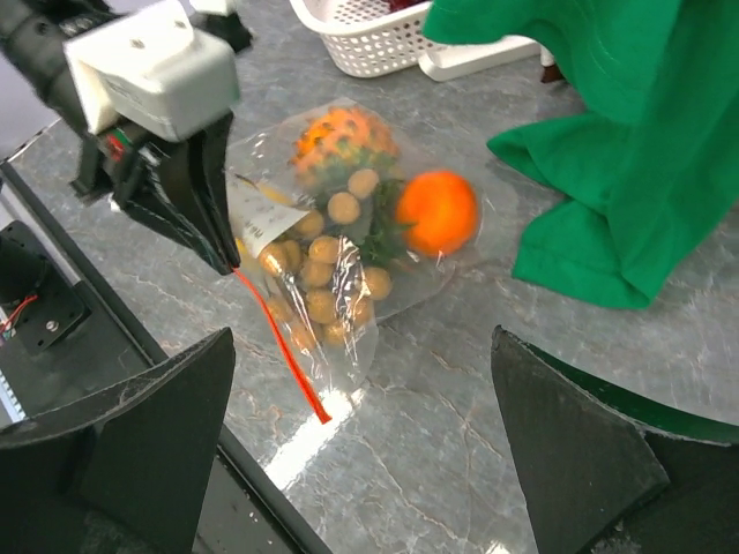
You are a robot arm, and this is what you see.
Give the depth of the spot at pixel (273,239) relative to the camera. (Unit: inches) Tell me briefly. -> Estimated at 12.1 inches.
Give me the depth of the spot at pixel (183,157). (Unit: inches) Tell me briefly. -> Maybe 9.2 inches.
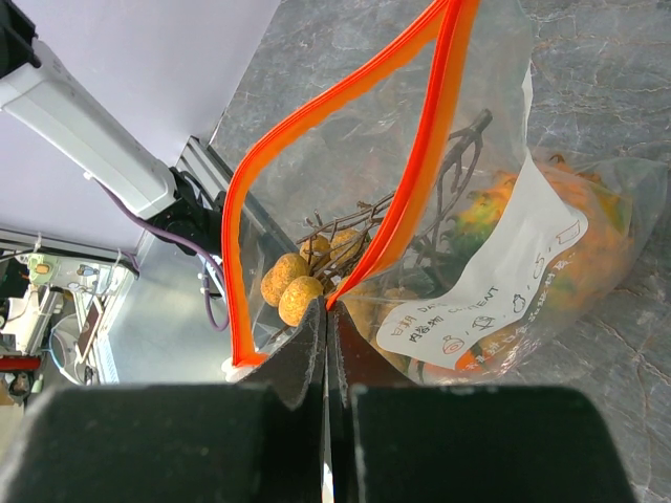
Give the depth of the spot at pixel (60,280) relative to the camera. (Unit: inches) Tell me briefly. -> Estimated at 32.6 inches.
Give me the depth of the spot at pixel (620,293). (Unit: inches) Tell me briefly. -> Maybe 11.2 inches.
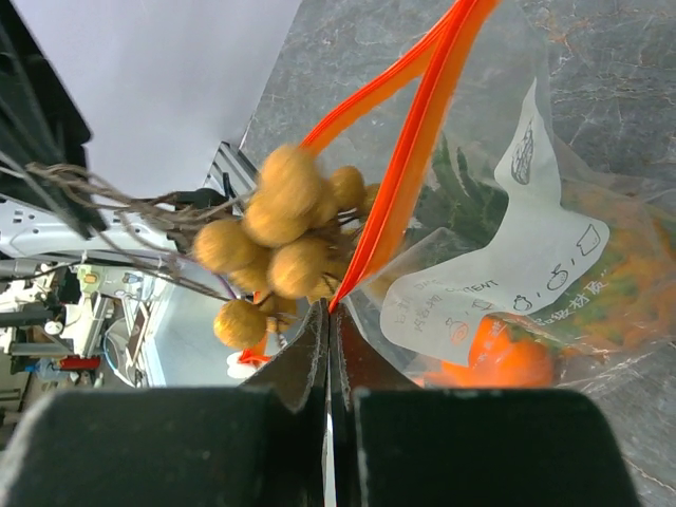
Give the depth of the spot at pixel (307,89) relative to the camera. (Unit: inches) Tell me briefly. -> Estimated at 24.4 inches.
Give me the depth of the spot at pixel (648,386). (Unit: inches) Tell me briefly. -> Maybe 10.3 inches.
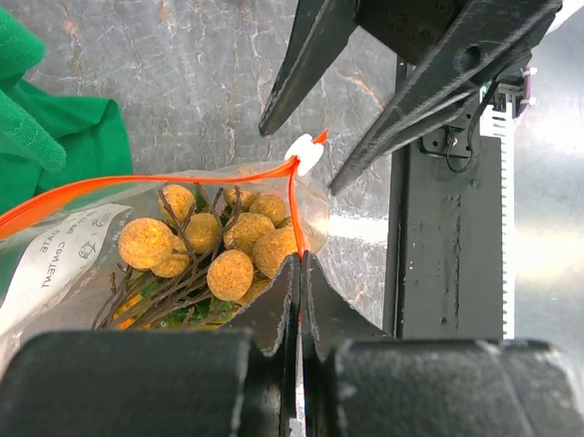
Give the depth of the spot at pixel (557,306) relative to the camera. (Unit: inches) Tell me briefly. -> Estimated at 16.8 inches.
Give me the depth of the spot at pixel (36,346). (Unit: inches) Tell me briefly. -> Maybe 1.4 inches.
